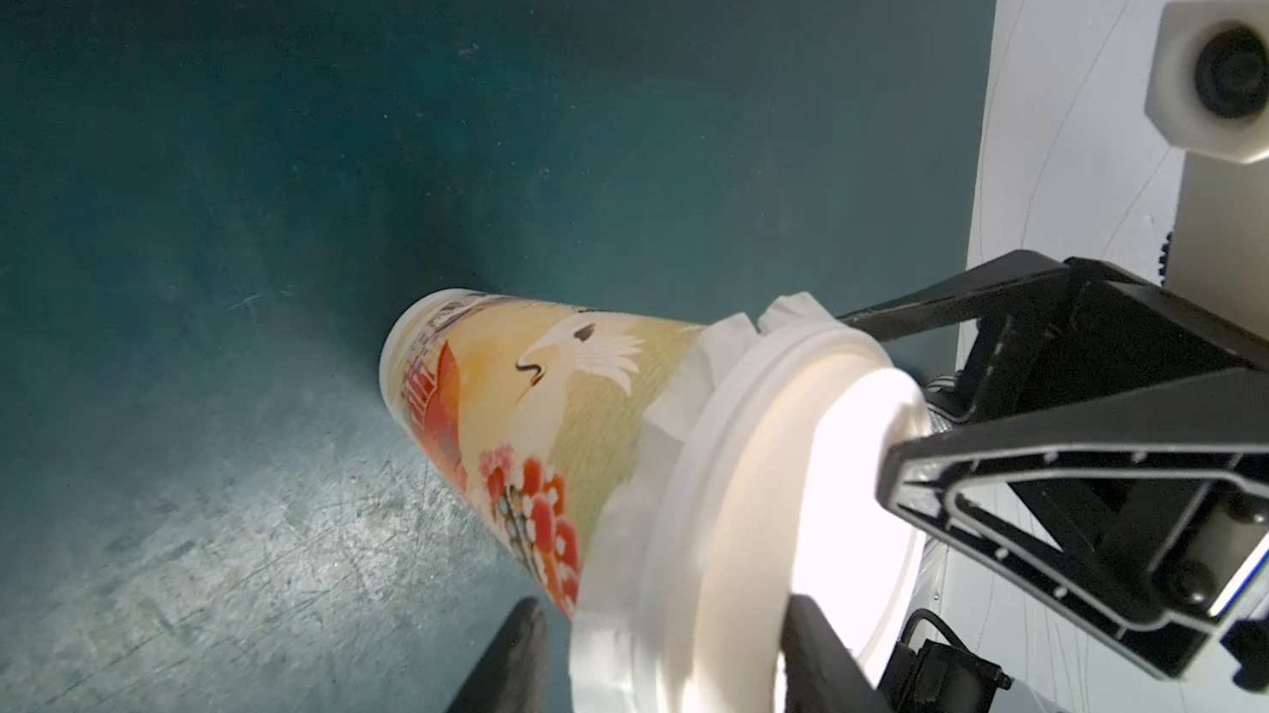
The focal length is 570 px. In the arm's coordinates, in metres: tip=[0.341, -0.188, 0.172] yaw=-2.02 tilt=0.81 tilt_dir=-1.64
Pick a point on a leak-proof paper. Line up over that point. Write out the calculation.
Leak-proof paper: pixel (603, 705)
Where the gripper would land: (662, 640)
Offset right in the image ≈ -0.006 m
Offset up in the image ≈ -0.012 m
Image right, in the arm's axes = (cos(yaw), sin(yaw)) = (cos(-2.02), sin(-2.02)) = (-0.434, -0.901)
Image up, in the arm's axes = (-sin(yaw), cos(yaw)) = (0.901, -0.434)
Move = offset right * image right + offset up * image up = -0.006 * (-0.434, -0.901) + (-0.012) * (0.901, -0.434) = (-0.008, 0.011) m
Target = tip + move = (0.341, -0.188) + (-0.008, 0.011) = (0.333, -0.177) m
Distance to move = sqrt((-0.008)^2 + 0.011^2) = 0.014 m
Lined up before moving (within 0.02 m)? 0.014 < 0.02, so yes
